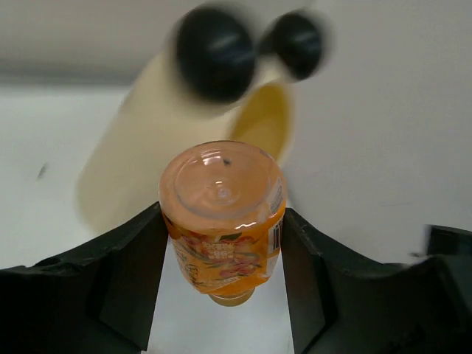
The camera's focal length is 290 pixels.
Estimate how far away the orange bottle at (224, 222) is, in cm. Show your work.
Physical span ≈ 5.2 cm
Endpoints: (172, 239), (285, 203)
Apparent span = √((285 − 172)² + (239 − 203)²) = 119 px
Distance from the camera = focal length × physical span ÷ apparent span = 290 × 5.2 ÷ 119 = 12.7 cm
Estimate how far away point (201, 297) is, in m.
0.529
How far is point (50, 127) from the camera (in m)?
0.494
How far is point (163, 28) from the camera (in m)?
0.542
